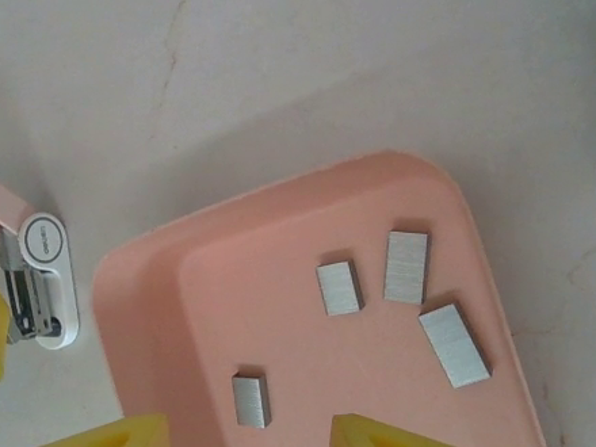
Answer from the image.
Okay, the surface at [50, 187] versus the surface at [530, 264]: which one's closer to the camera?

the surface at [530, 264]

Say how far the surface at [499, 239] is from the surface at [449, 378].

4.8 centimetres

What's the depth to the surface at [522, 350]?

17.0 centimetres

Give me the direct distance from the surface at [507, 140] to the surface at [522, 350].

6.4 centimetres

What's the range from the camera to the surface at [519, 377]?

16.7 centimetres

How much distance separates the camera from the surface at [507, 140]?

16.7 centimetres

